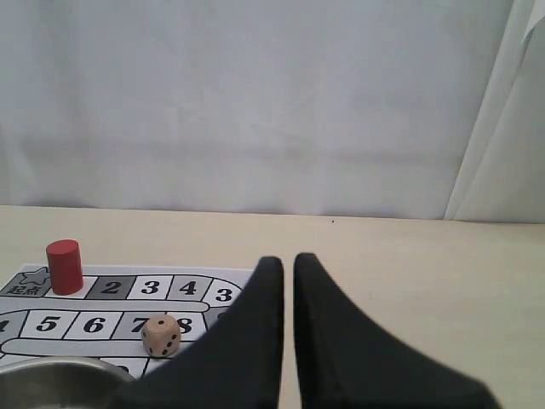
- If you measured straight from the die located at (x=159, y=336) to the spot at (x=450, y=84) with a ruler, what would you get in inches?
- 21.7 inches
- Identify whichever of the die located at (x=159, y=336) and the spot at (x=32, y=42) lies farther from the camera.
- the spot at (x=32, y=42)
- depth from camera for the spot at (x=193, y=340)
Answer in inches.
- 17.1 inches
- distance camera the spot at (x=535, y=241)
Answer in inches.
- 27.0 inches
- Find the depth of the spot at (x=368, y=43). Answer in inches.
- 24.8 inches
